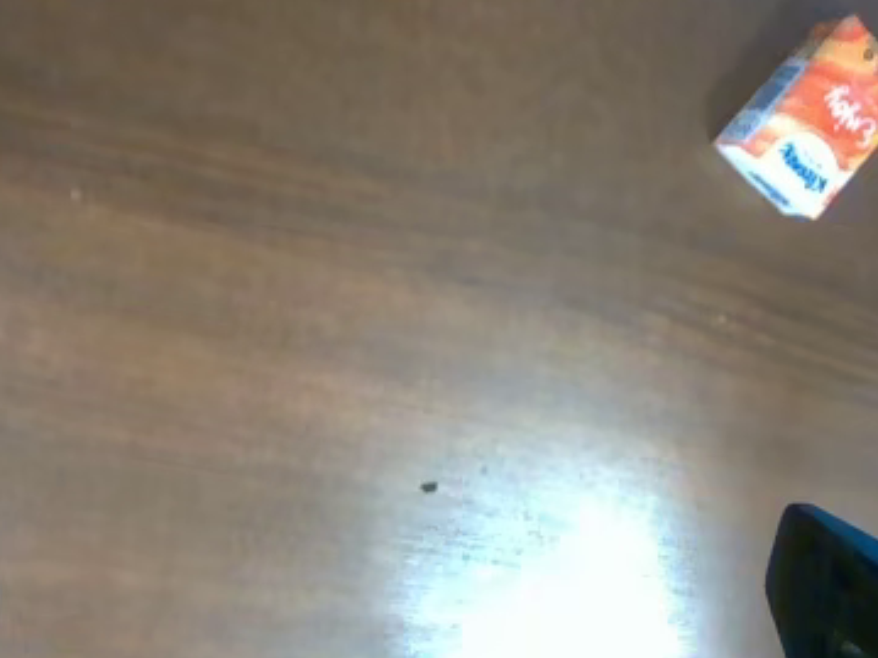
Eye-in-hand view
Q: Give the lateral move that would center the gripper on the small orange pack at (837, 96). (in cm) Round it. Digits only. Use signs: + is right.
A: +20
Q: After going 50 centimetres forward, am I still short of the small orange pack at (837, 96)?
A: no
